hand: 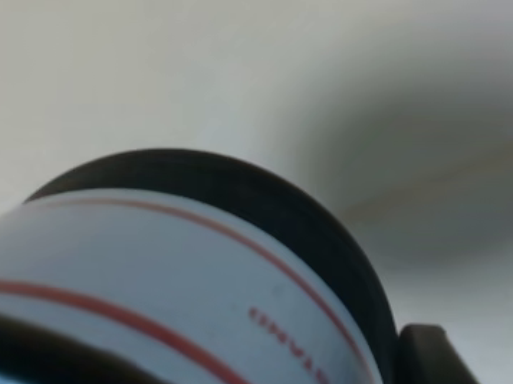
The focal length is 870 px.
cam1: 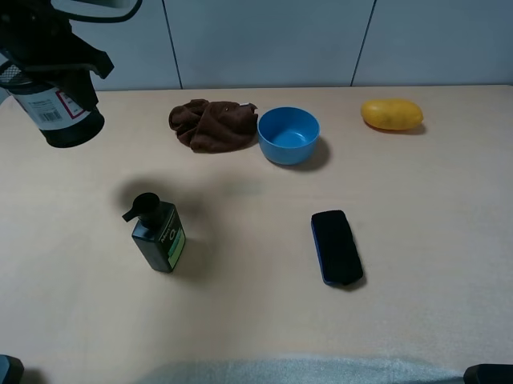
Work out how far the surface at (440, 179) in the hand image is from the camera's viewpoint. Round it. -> 30 cm
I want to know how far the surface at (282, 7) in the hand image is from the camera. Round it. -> 29 cm
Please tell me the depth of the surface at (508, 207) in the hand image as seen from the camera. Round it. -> 30 cm
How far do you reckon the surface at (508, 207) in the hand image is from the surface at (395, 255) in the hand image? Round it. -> 4 cm
